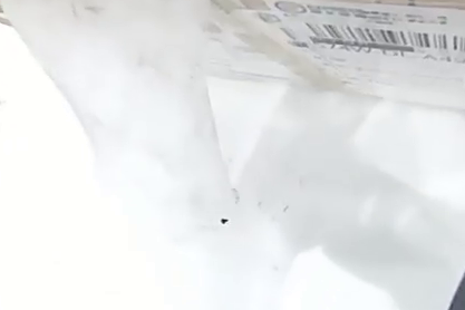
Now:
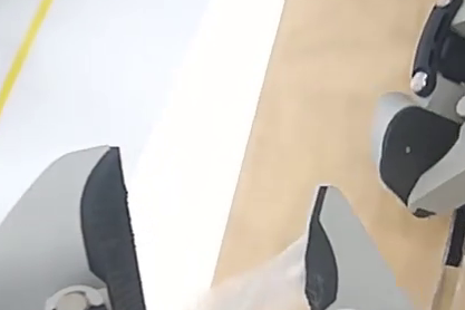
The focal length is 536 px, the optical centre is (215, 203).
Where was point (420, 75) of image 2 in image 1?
out of view
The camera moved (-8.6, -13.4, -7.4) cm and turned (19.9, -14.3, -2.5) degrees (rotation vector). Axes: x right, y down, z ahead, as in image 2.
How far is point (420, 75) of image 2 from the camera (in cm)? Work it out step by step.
Same point in image 1: out of view, so can't triangulate
Estimated depth: about 21.2 cm
